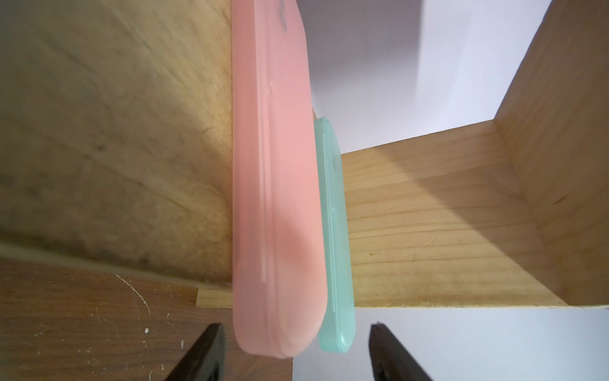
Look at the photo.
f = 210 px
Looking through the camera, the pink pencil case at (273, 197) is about nine centimetres away.
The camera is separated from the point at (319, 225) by fourteen centimetres.
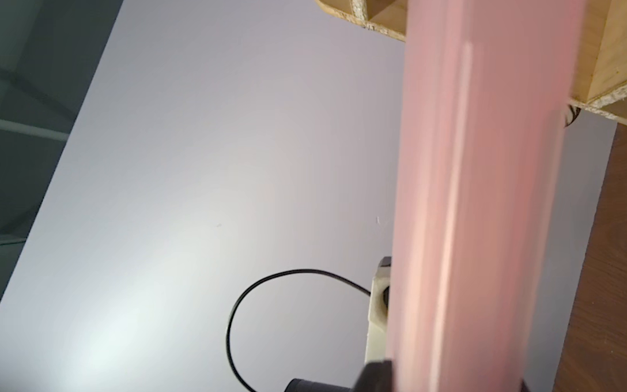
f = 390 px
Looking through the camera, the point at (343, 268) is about seventy-two centimetres away.
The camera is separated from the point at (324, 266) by seventy-three centimetres.
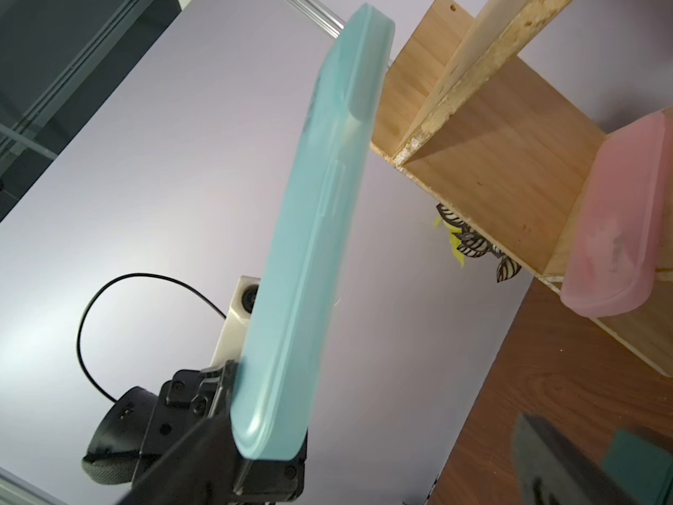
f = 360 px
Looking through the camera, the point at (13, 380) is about sixty-eight centimetres away.
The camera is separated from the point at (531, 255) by forty centimetres.
